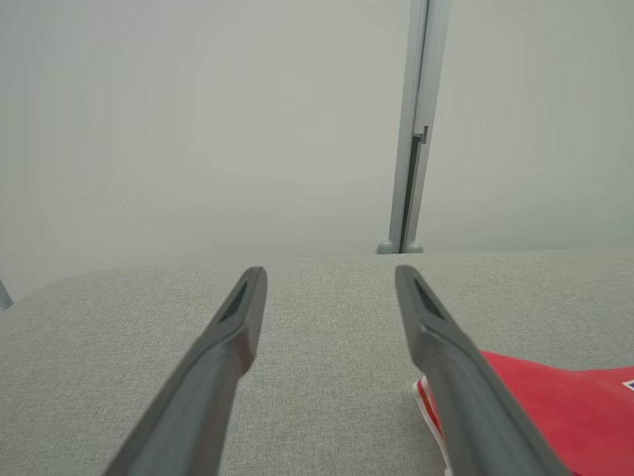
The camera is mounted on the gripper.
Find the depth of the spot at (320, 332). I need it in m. 0.298 metres.
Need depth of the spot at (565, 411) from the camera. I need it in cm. 16.6 centimetres.
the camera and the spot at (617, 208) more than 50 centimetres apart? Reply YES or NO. YES.
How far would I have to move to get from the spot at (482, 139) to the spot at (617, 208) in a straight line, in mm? 405 millimetres.
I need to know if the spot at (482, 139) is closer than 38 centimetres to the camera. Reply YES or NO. NO.
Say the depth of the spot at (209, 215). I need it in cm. 75.2 centimetres.
